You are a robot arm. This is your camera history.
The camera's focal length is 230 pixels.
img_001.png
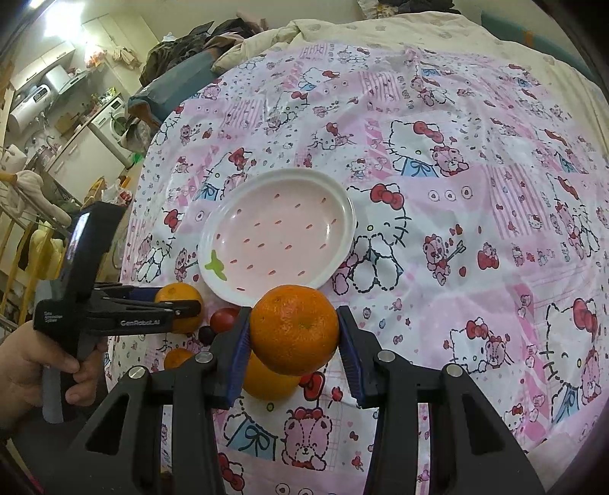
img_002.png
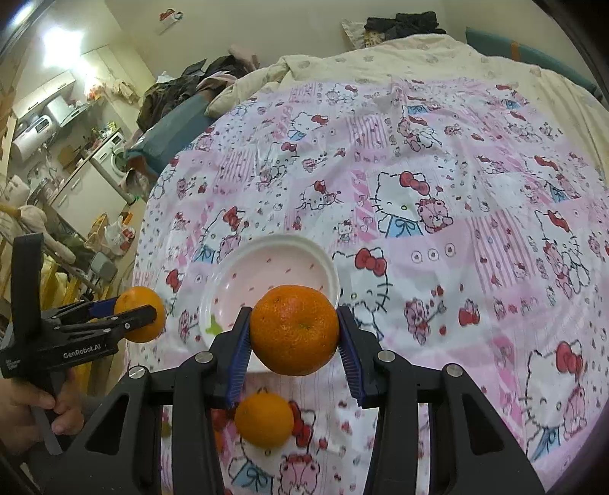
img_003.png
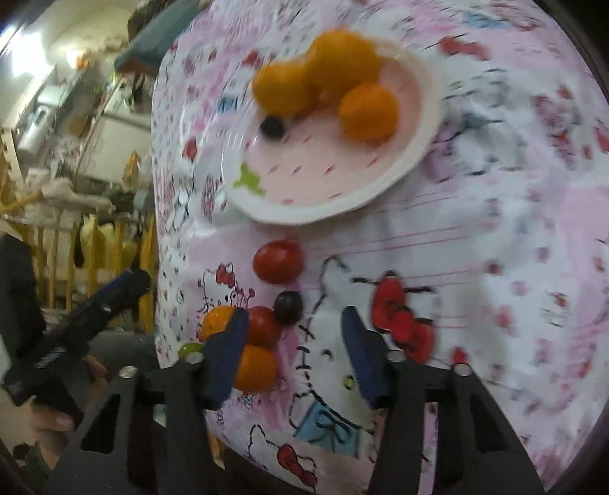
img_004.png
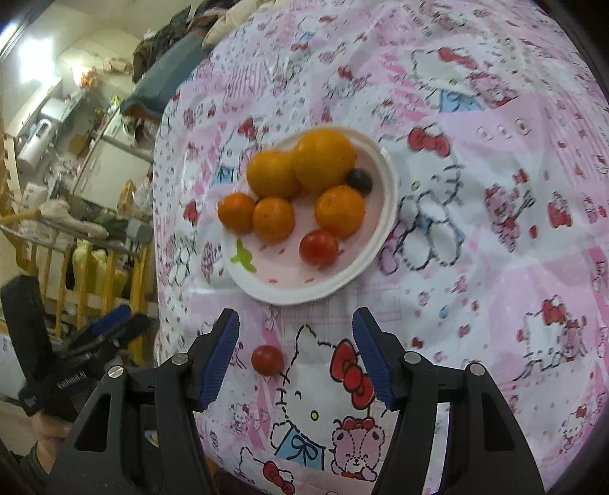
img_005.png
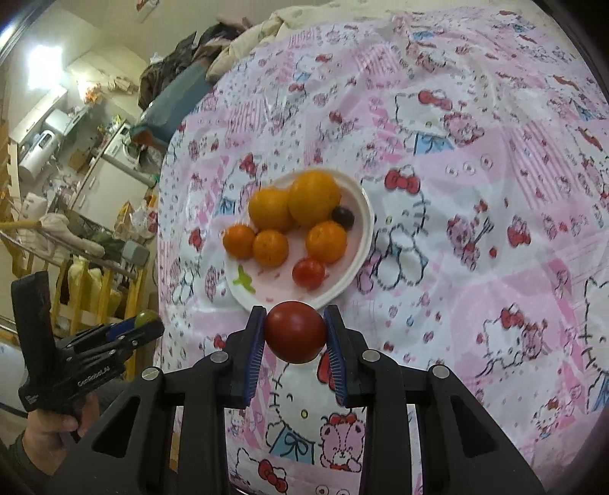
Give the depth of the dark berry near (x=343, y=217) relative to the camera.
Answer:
The camera sees the dark berry near (x=343, y=217) at a depth of 9.7 inches.
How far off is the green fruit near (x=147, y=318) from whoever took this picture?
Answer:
Looking through the camera, the green fruit near (x=147, y=318) is about 7.8 inches away.
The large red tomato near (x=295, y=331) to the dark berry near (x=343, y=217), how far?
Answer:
The direct distance between the large red tomato near (x=295, y=331) and the dark berry near (x=343, y=217) works out to 6.7 inches.
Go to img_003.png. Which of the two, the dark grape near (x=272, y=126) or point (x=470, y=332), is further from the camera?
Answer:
Comparing the dark grape near (x=272, y=126) with point (x=470, y=332), the object at greater depth is the dark grape near (x=272, y=126).
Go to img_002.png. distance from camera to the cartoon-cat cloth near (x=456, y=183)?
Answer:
The cartoon-cat cloth near (x=456, y=183) lies at roughly 10.8 inches from the camera.
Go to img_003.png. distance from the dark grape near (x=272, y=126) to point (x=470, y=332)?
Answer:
The distance separating the dark grape near (x=272, y=126) and point (x=470, y=332) is roughly 8.6 inches.
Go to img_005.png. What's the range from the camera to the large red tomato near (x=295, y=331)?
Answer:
The distance between the lens and the large red tomato near (x=295, y=331) is 4.1 inches.
